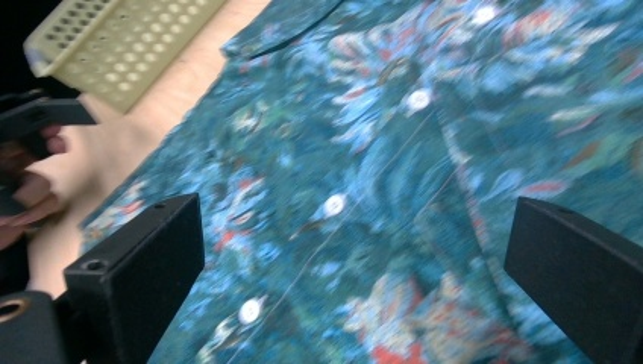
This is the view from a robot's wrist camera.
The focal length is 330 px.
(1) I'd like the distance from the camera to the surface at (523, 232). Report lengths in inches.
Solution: about 3.4 inches
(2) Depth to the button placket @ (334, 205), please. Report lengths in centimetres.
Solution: about 18.6 centimetres
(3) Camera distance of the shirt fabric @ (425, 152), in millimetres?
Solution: about 175 millimetres
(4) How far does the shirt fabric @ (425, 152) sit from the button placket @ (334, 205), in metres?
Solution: about 0.057 metres
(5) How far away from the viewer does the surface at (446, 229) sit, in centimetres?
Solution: about 15.1 centimetres
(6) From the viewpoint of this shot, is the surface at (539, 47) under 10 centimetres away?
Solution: no
